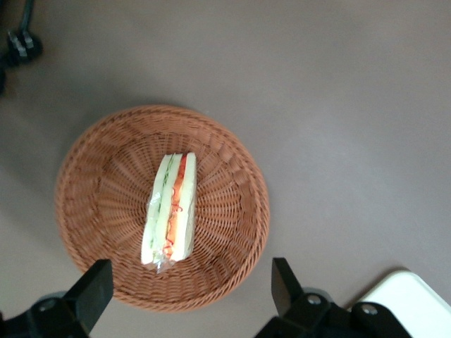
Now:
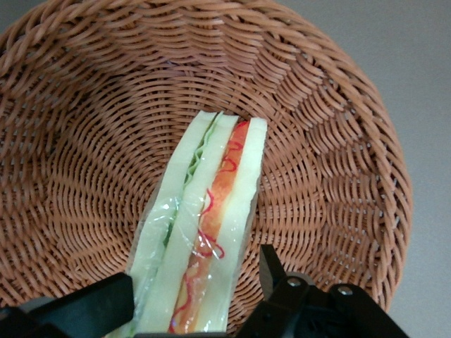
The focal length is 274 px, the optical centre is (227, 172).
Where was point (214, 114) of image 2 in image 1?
[171, 155]
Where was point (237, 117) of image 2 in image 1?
[181, 155]
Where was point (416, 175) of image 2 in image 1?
[282, 162]
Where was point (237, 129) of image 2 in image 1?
[182, 159]
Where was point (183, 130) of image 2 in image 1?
[159, 164]
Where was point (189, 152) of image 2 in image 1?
[162, 174]
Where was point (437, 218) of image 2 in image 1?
[299, 182]
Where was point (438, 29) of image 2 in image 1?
[271, 91]
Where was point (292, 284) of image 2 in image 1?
on the gripper
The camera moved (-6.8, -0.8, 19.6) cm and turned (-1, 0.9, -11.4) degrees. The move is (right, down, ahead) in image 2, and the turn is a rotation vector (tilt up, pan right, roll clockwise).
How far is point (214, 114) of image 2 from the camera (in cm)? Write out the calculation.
In image 1: (171, 155)
Lens distortion: small
Without the rotation = (171, 155) rotated by (1, -0.9, 11.4) degrees = (171, 139)
Disparity in x = 171 − 214 = -43 px
Pixels from centre = 171 − 227 = -56 px
Depth = (focal length × move right − pixels from centre × move ahead) / disparity = (274 × (-6.8) − (-56) × 19.6) / (-43) = (-1863.2 − (-1097.6)) / (-43) = -765.6 / (-43) = 17.8 cm
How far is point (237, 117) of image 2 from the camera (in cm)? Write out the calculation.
In image 1: (181, 155)
Lens distortion: small
Without the rotation = (181, 155) rotated by (1, -0.9, 11.4) degrees = (181, 141)
Disparity in x = 181 − 237 = -56 px
Pixels from centre = 181 − 227 = -46 px
Depth = (focal length × move right − pixels from centre × move ahead) / disparity = (274 × (-6.8) − (-46) × 19.6) / (-56) = (-1863.2 − (-901.6)) / (-56) = -961.6 / (-56) = 17.2 cm
